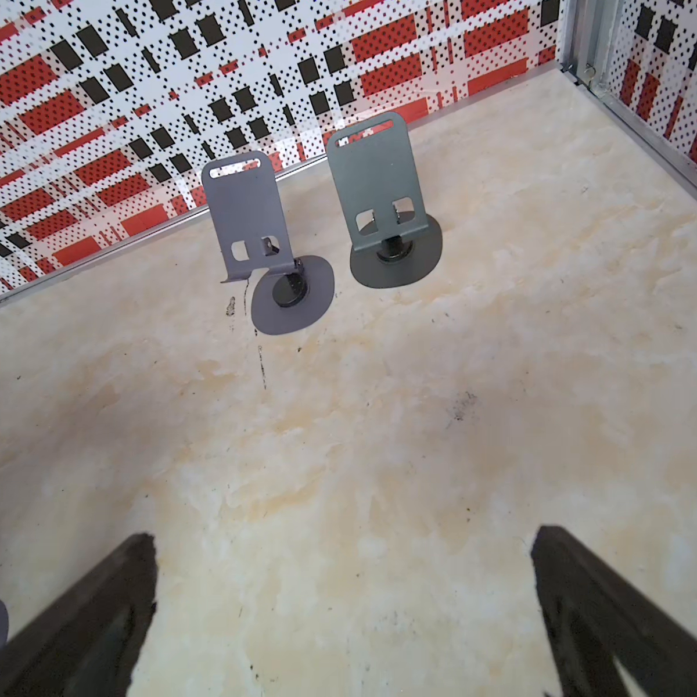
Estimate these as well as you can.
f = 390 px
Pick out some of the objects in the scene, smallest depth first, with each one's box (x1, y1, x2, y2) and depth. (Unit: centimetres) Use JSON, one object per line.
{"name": "purple-gray metal phone stand", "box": [202, 151, 335, 335], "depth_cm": 28.8}
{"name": "purple-gray metal phone stand", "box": [326, 112, 443, 288], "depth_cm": 34.3}

